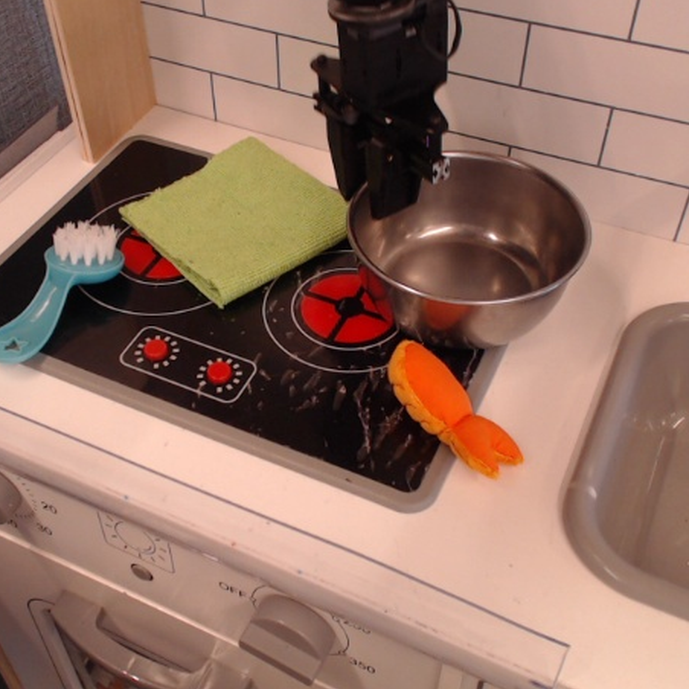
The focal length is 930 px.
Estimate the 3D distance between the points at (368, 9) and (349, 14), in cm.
0.9
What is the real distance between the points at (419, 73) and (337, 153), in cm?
6.3
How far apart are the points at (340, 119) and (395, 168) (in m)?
0.041
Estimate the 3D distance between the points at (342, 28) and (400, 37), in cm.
2.8
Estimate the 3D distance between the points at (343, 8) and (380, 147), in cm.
6.6
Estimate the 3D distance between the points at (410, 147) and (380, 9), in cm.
6.5
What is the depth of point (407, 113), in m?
0.431
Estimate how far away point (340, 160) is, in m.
0.485
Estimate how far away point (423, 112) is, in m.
0.431
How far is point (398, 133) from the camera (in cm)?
44.3
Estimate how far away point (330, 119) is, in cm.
47.5
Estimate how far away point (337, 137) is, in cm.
47.7
